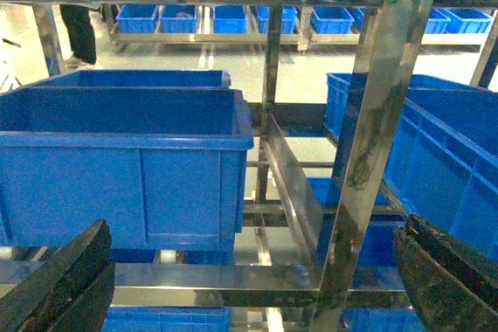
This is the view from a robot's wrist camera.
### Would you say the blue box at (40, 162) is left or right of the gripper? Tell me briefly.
Confirmed: left.

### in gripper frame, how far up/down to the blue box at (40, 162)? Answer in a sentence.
You'd move 16.9 centimeters down.

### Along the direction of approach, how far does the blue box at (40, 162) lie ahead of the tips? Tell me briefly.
28.7 centimeters more.

